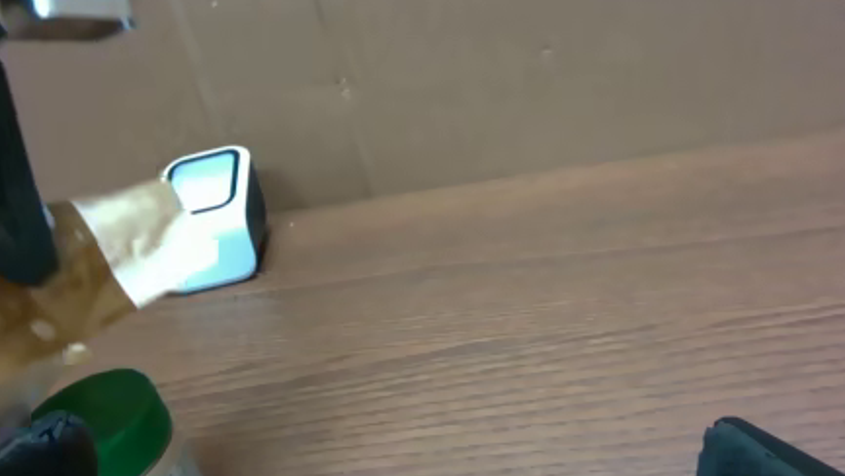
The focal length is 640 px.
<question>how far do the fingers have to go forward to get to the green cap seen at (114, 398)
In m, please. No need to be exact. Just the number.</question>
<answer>0.16</answer>
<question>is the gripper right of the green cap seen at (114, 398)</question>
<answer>Yes.</answer>
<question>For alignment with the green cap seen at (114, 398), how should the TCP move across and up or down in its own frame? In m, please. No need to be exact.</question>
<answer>left by 0.13, down by 0.13</answer>
